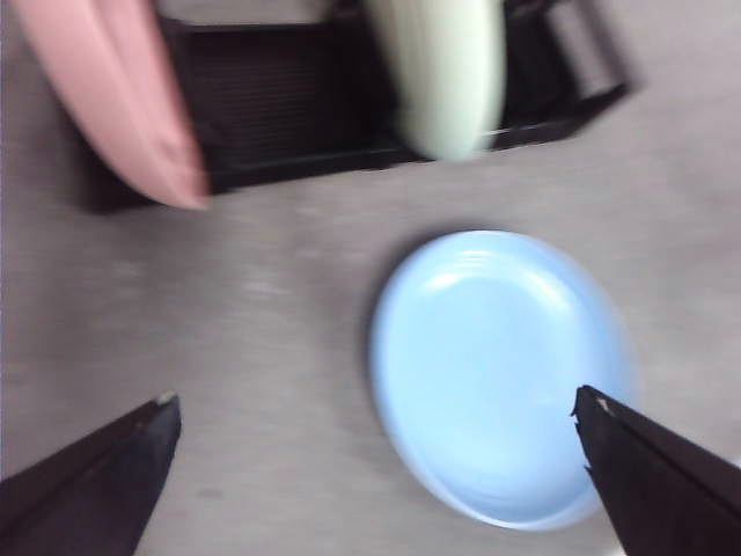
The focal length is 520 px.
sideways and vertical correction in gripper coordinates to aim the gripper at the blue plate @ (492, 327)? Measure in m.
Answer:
0.083 meters right and 0.099 meters down.
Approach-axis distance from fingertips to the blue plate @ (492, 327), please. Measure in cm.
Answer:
24.6 centimeters.
